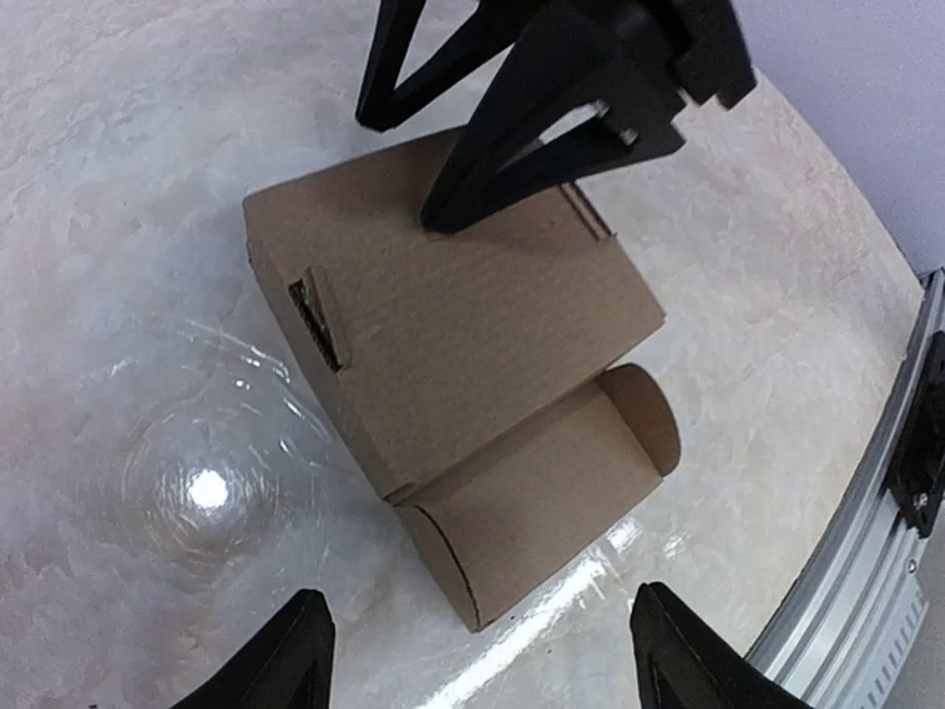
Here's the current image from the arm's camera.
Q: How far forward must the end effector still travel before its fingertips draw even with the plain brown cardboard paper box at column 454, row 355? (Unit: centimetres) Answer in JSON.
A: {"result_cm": 7.3}
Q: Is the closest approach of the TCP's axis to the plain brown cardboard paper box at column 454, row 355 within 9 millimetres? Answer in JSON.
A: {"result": false}
